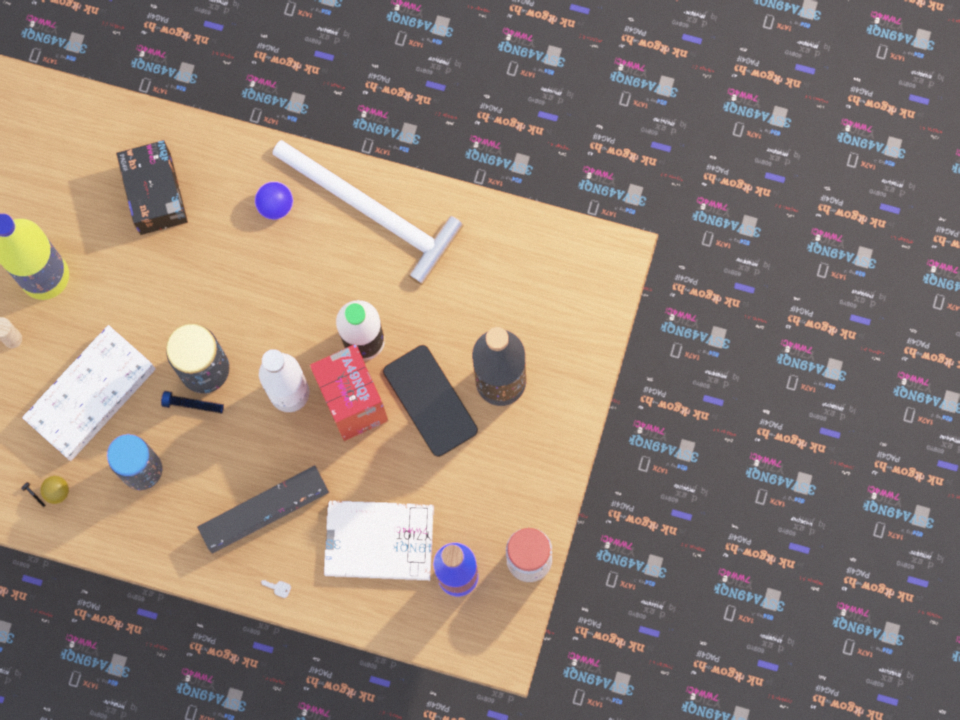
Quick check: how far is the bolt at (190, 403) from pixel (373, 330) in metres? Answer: 0.31 m
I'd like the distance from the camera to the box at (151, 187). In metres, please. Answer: 3.80 m
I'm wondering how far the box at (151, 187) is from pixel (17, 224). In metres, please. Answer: 0.25 m
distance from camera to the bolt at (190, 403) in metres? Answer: 3.78 m
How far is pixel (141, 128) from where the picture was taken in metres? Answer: 3.89 m
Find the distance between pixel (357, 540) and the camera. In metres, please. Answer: 3.73 m
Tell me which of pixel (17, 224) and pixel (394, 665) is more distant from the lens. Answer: Pixel (394, 665)
